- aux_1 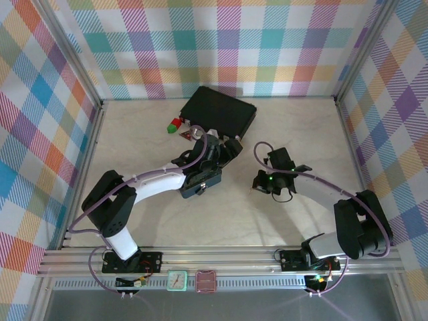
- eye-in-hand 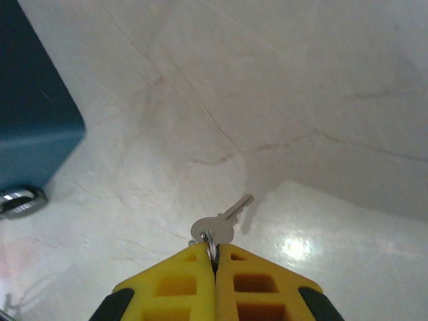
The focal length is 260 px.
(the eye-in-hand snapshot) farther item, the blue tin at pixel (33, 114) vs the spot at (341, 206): The blue tin at pixel (33, 114)
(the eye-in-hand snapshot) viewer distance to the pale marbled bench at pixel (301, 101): 106 millimeters
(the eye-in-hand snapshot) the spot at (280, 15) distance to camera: 103 millimeters
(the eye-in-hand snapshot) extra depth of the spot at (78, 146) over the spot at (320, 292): 134 millimeters
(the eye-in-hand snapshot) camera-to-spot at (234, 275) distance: 70 millimeters
